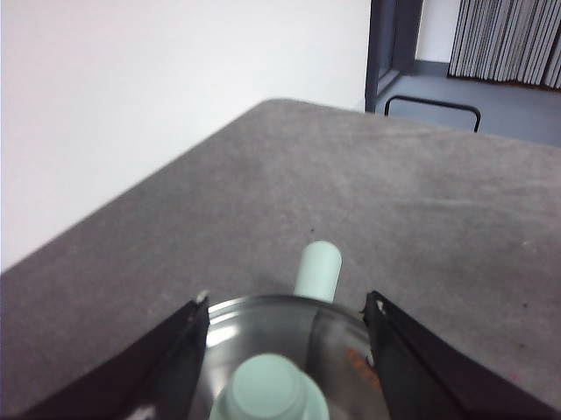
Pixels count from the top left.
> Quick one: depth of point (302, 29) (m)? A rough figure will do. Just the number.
0.92
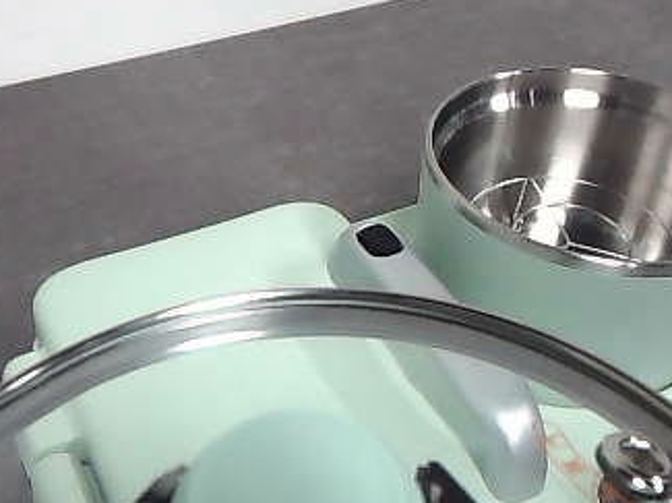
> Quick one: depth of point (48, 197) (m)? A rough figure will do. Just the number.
0.62
